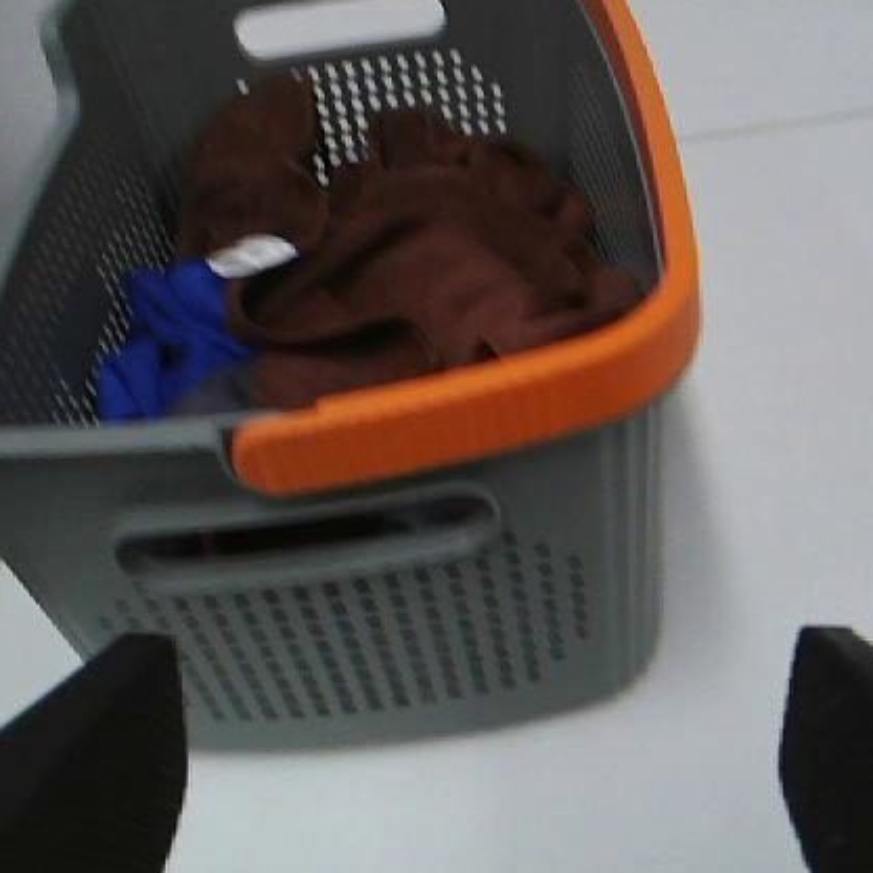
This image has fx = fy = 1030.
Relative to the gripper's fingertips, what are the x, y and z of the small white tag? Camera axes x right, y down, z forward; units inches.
(-4.1, -4.4, 13.6)
